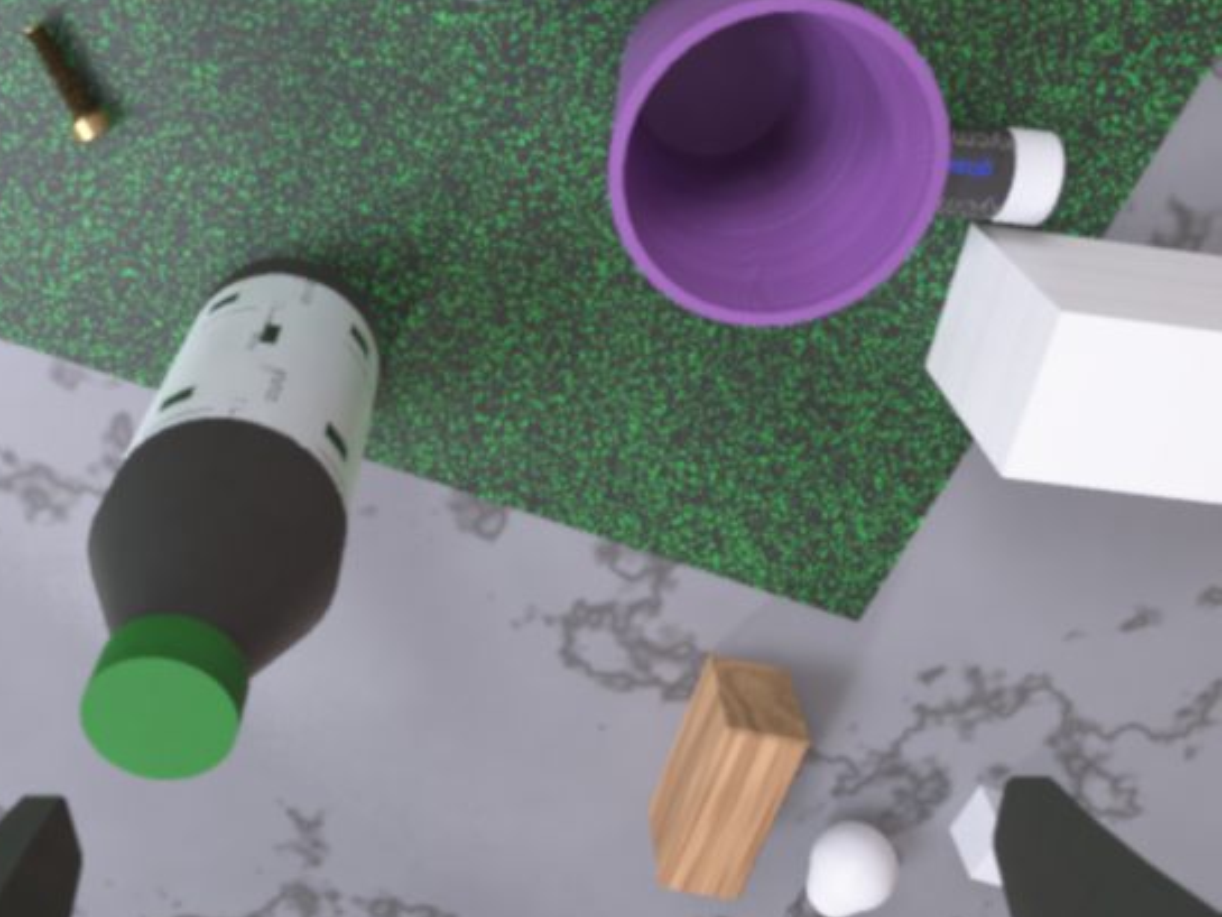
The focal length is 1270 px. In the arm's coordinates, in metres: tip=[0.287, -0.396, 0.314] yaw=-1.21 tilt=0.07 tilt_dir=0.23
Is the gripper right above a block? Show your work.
Block: at (1086, 362)
Where the gripper would land: (508, 125)
Gap right in the picture ≈ 0.146 m
Gap up in the picture ≈ -0.049 m
Picture right, in the arm's axes = (cos(yaw), sin(yaw)) = (cos(-1.21), sin(-1.21)) = (0.353, -0.936)
Picture up, in the arm's axes = (-sin(yaw), cos(yaw)) = (0.936, 0.353)
Move = gap right * picture right + gap up * picture up = 0.146 * (0.353, -0.936) + (-0.049) * (0.936, 0.353) = (0.006, -0.154) m
Target = tip + move = (0.287, -0.396) + (0.006, -0.154) = (0.293, -0.550) m
Length of the move = sqrt(0.006^2 + (-0.154)^2) = 0.154 m
Lined up (within 0.02 m)? 0.154 >= 0.02, so no
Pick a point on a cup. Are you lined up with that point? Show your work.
Cup: at (772, 151)
Where the gripper would land: (508, 125)
Gap right in the picture ≈ 0.074 m
Gap up in the picture ≈ -0.005 m
Picture right, in the arm's axes = (cos(yaw), sin(yaw)) = (cos(-1.21), sin(-1.21)) = (0.353, -0.936)
Picture up, in the arm's axes = (-sin(yaw), cos(yaw)) = (0.936, 0.353)
Move = gap right * picture right + gap up * picture up = 0.074 * (0.353, -0.936) + (-0.005) * (0.936, 0.353) = (0.021, -0.071) m
Target = tip + move = (0.287, -0.396) + (0.021, -0.071) = (0.308, -0.467) m
Length of the move = sqrt(0.021^2 + (-0.071)^2) = 0.074 m
Lined up (within 0.02 m)? 0.074 >= 0.02, so no
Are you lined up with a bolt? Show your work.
Bolt: at (70, 88)
Where the gripper would land: (508, 125)
Gap right in the picture ≈ -0.121 m
Gap up in the picture ≈ 0.017 m
Picture right, in the arm's axes = (cos(yaw), sin(yaw)) = (cos(-1.21), sin(-1.21)) = (0.353, -0.936)
Picture up, in the arm's axes = (-sin(yaw), cos(yaw)) = (0.936, 0.353)
Move = gap right * picture right + gap up * picture up = -0.121 * (0.353, -0.936) + 0.017 * (0.936, 0.353) = (-0.027, 0.119) m
Target = tip + move = (0.287, -0.396) + (-0.027, 0.119) = (0.260, -0.277) m
Length of the move = sqrt((-0.027)^2 + 0.119^2) = 0.122 m
Lined up (within 0.02 m)? 0.122 >= 0.02, so no
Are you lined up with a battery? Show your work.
Battery: at (1001, 173)
Where the gripper would land: (508, 125)
Gap right in the picture ≈ 0.135 m
Gap up in the picture ≈ -0.011 m
Picture right, in the arm's axes = (cos(yaw), sin(yaw)) = (cos(-1.21), sin(-1.21)) = (0.353, -0.936)
Picture up, in the arm's axes = (-sin(yaw), cos(yaw)) = (0.936, 0.353)
Move = gap right * picture right + gap up * picture up = 0.135 * (0.353, -0.936) + (-0.011) * (0.936, 0.353) = (0.037, -0.130) m
Target = tip + move = (0.287, -0.396) + (0.037, -0.130) = (0.324, -0.526) m
Length of the move = sqrt(0.037^2 + (-0.130)^2) = 0.135 m
Lined up (within 0.02 m)? 0.135 >= 0.02, so no
